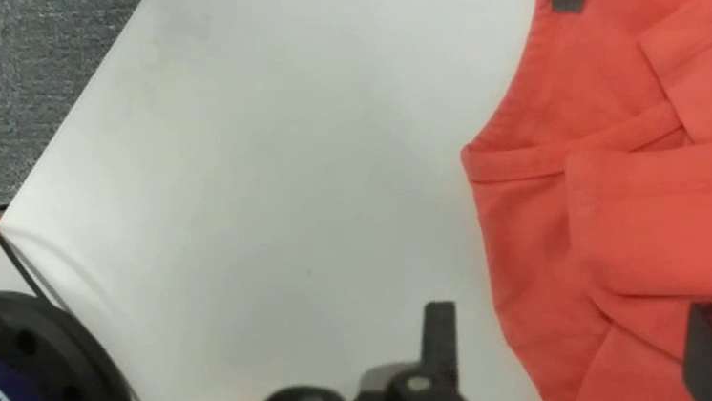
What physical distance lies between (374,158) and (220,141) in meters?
0.084

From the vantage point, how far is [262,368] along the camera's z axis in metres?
0.378

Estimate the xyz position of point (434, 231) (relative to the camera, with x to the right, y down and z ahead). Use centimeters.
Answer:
(3.7, 1.5, 33.0)

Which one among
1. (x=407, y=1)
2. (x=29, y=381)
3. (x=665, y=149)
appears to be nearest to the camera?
(x=665, y=149)

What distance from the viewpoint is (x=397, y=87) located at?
0.328 metres

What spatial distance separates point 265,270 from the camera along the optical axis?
0.369 meters

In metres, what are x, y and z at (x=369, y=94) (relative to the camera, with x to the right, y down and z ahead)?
(0.007, -0.049, 0.335)

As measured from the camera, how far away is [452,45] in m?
0.316

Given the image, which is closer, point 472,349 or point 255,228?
point 472,349

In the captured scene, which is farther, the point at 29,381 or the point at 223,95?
the point at 29,381

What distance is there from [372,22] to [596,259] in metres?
0.148

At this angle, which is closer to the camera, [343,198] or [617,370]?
[617,370]

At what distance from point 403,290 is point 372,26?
12.5 centimetres

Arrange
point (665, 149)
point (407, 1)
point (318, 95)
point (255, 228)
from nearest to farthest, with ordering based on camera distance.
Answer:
1. point (665, 149)
2. point (407, 1)
3. point (318, 95)
4. point (255, 228)

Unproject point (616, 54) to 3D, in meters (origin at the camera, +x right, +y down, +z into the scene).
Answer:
(0.107, -0.060, 0.284)

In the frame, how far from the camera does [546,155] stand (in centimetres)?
29.6

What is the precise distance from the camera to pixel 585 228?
292 mm

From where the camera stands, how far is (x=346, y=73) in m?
0.338

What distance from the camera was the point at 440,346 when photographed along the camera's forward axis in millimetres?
138

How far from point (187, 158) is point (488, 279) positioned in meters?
0.169

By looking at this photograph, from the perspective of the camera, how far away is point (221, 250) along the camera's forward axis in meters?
0.378

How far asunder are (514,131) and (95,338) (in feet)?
0.887

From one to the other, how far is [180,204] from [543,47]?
0.204 meters
